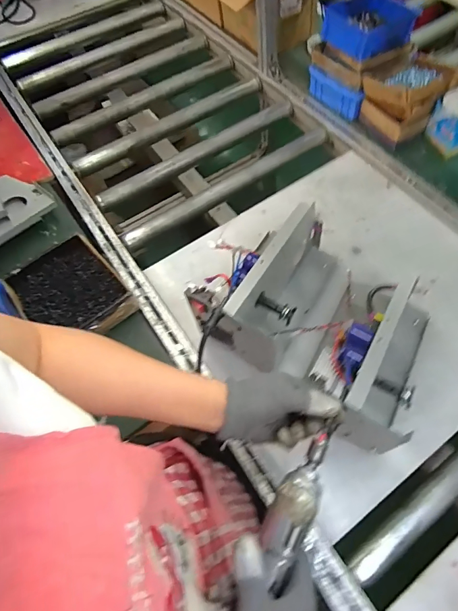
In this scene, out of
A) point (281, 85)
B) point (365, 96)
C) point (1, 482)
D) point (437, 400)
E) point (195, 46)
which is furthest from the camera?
point (195, 46)

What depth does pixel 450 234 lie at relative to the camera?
777mm

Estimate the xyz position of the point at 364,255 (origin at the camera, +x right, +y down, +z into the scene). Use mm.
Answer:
(283, -104, 782)

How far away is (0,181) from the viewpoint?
2.934 feet

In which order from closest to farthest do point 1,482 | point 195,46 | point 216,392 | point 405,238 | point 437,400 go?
point 1,482
point 216,392
point 437,400
point 405,238
point 195,46

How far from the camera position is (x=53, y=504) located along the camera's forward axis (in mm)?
224

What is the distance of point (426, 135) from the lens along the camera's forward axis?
878mm

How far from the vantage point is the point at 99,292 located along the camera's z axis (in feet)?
2.426

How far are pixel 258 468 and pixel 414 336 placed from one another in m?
0.355

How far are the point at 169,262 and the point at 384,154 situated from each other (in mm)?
580

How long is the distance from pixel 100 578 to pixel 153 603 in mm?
46

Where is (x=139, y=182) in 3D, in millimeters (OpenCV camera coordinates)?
(-220, -309, 963)

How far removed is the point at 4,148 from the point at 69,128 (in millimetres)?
183

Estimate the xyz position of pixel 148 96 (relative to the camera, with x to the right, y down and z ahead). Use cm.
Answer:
(-23.8, -62.0, 113.0)

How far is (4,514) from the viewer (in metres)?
0.204

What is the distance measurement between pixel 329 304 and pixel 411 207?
1.039ft

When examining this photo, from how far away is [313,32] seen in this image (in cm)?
112.6

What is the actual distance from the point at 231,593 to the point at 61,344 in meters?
0.286

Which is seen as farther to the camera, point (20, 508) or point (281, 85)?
point (281, 85)

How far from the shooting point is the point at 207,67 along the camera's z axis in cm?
117.1

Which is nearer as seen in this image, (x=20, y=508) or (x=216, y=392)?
(x=20, y=508)

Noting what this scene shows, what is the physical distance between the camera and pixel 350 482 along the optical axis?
0.609 meters

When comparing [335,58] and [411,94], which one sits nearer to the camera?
[411,94]
